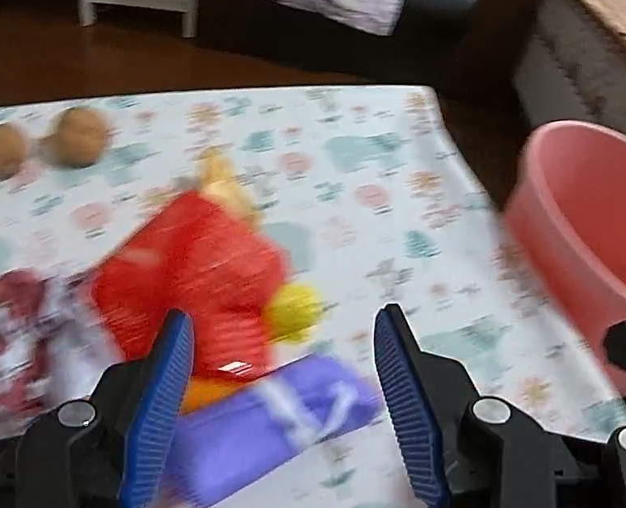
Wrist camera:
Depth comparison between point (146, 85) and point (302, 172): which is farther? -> Point (146, 85)
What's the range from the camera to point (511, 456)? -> 7 centimeters
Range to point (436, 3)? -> 115 centimeters
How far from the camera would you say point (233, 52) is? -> 136 centimeters
